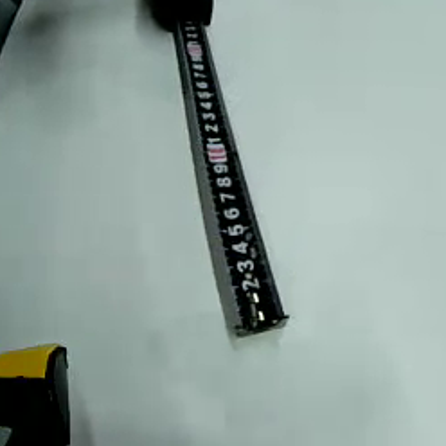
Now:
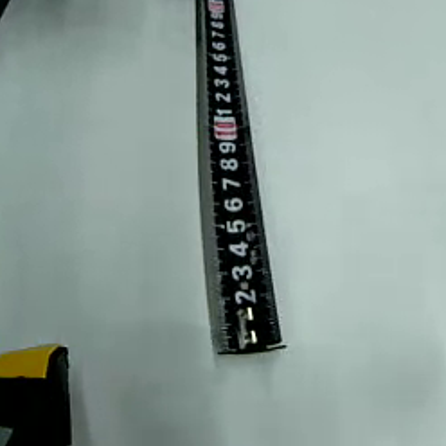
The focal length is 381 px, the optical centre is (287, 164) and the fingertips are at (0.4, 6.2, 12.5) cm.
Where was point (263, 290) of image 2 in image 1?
[264, 277]
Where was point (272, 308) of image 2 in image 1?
[273, 291]
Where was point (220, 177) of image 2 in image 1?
[218, 192]
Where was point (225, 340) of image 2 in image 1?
[239, 320]
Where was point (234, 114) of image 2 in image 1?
[223, 141]
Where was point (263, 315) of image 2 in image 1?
[267, 297]
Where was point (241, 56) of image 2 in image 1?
[222, 93]
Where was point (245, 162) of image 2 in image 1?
[237, 179]
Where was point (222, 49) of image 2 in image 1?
[204, 87]
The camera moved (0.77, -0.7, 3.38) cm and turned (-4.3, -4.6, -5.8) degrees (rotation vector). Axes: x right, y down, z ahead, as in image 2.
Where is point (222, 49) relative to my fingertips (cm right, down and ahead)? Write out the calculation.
Same point in image 1: (204, 87)
Lens distortion: small
With the camera's turn undone = (204, 87) rotated by (4.3, 4.6, 5.8) degrees = (244, 51)
Parallax in x = 244 - 222 = 22 px
Pixels from centre = 244 - 287 = -43 px
Depth = (focal length * move right - pixels from centre * move ahead) / parallax = (381 * 0.77 - (-43) * 3.38) / 22 = (293.37 - (-145.34)) / 22 = 438.71 / 22 = 19.9 cm
Right of the camera ~ -3.5 cm
Down from the camera ~ -6.3 cm
From the fingertips = (right, down, depth) - fingertips = (-3.5, -6.3, 19.9) - (0.4, 6.2, 12.5) = (-3.9, -12.5, 7.4) cm
Would closing now pinch that exact spot? no
